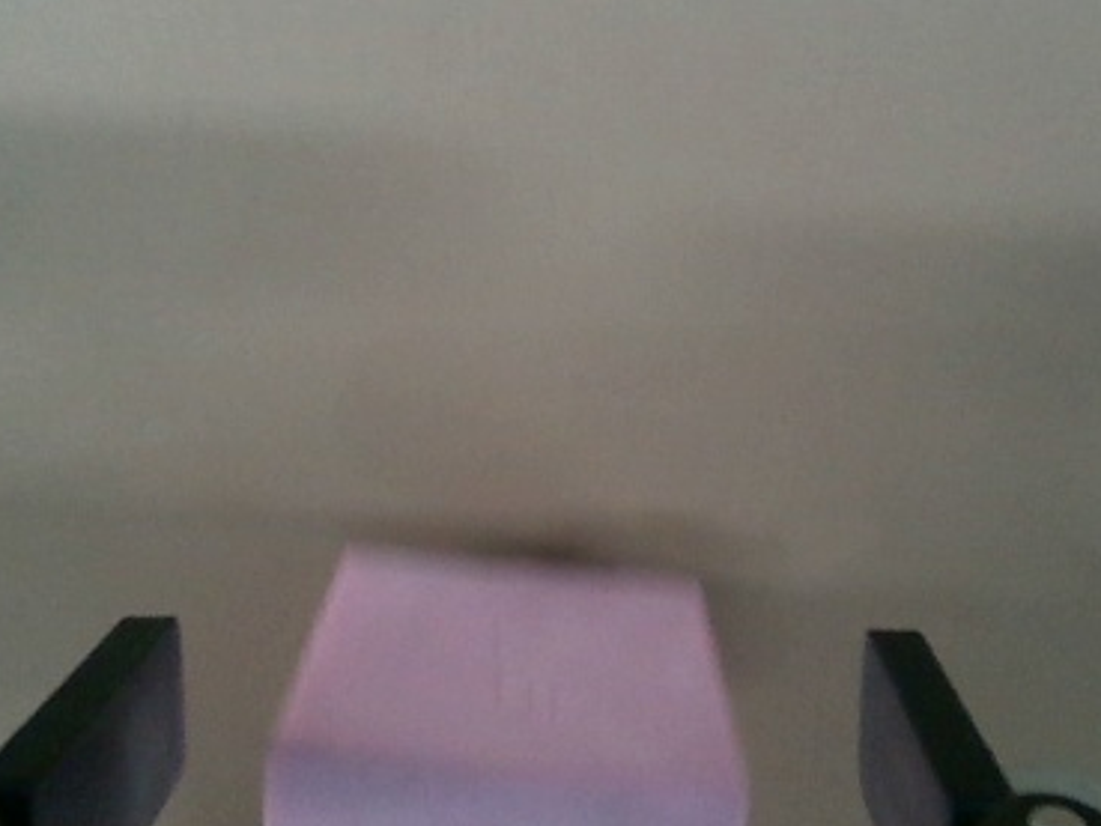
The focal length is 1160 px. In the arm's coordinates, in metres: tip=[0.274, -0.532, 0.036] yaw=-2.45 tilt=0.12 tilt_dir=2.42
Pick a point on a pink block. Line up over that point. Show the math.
Pink block: pixel (505, 758)
Where the gripper would land: (524, 685)
Error right in the picture: about -0.001 m
Error up in the picture: about -0.002 m
Picture right, in the arm's axes = (cos(yaw), sin(yaw)) = (cos(-2.45), sin(-2.45)) = (-0.770, -0.638)
Picture up, in the arm's axes = (-sin(yaw), cos(yaw)) = (0.638, -0.770)
Move = error right * picture right + error up * picture up = -0.001 * (-0.770, -0.638) + (-0.002) * (0.638, -0.770) = (-0.001, 0.002) m
New position = tip + move = (0.274, -0.532) + (-0.001, 0.002) = (0.273, -0.530) m
Length of the move = sqrt((-0.001)^2 + 0.002^2) = 0.002 m
Lined up to begin with (within 0.02 m)? 0.002 < 0.02, so yes
